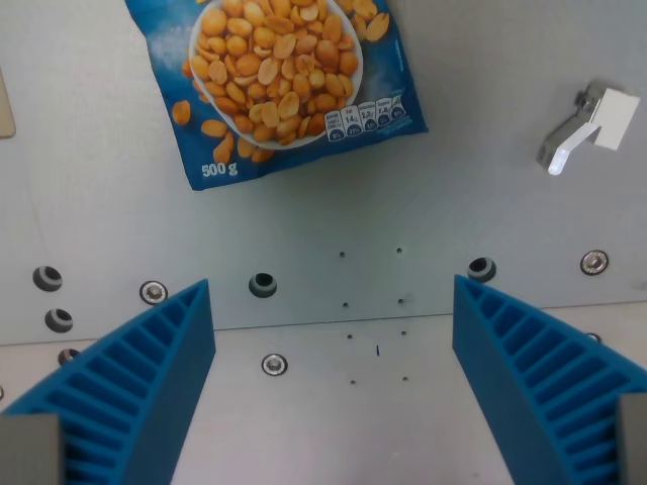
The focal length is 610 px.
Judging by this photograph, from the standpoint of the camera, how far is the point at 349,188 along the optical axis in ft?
1.097

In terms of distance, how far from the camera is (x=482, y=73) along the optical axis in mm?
309

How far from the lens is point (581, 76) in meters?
0.310

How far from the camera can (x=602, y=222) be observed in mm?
344

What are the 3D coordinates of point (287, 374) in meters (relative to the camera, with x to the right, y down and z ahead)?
(-0.023, 0.074, 0.386)

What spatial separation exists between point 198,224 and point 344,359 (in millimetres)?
122

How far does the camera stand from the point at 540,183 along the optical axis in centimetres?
33.4

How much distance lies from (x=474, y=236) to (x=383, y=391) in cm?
11.7

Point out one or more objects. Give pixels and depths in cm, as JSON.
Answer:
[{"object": "white bracket", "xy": [586, 126], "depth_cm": 30.3}, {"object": "peanut bag", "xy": [278, 81], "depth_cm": 29.6}, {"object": "grey metal table", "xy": [486, 181], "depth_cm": 33.4}]

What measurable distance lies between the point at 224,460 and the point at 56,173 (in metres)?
0.213

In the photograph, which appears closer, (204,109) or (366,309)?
(204,109)

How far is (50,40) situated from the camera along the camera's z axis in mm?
301

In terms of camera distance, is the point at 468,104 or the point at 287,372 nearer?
the point at 468,104

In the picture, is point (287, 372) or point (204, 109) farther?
point (287, 372)

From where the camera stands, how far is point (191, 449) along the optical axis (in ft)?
1.338

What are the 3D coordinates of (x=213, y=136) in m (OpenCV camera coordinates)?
(-0.056, -0.061, 0.313)

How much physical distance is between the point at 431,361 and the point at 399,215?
3.94 inches

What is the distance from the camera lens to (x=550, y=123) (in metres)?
0.320
